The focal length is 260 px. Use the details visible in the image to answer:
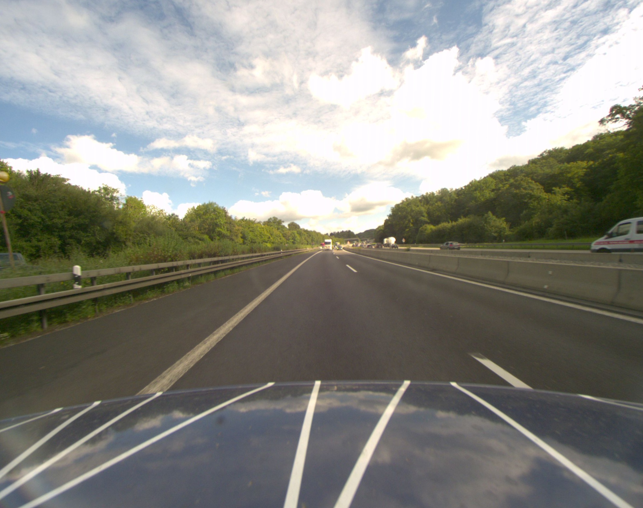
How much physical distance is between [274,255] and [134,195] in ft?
184

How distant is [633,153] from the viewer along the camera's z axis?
33.8 meters

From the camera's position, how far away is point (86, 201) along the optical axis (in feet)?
87.9

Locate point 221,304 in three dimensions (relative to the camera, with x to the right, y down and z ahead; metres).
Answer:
(-3.04, 1.54, 8.01)

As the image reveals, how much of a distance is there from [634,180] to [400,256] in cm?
3725

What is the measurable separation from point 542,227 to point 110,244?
6976cm

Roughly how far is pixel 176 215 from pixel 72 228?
29.0 m

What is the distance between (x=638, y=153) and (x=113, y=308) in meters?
54.9

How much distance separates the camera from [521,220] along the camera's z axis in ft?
205

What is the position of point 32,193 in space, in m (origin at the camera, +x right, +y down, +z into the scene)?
(-25.90, -5.45, 23.17)

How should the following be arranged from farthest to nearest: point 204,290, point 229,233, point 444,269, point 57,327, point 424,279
1. point 229,233
2. point 444,269
3. point 424,279
4. point 204,290
5. point 57,327

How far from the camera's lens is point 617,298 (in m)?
6.06

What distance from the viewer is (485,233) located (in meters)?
62.0

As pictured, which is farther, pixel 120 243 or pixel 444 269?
pixel 120 243

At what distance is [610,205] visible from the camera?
45.5m

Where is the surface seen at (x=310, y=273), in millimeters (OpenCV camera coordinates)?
(-705, 1202, 16051)

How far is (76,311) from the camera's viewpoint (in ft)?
22.0

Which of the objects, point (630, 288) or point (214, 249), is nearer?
point (630, 288)

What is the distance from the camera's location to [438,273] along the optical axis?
47.0 feet

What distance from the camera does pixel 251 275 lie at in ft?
52.5

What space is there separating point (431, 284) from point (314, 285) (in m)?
4.74

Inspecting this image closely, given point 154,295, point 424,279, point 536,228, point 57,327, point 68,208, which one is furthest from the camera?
point 536,228

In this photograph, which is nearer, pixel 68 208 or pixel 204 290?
pixel 204 290
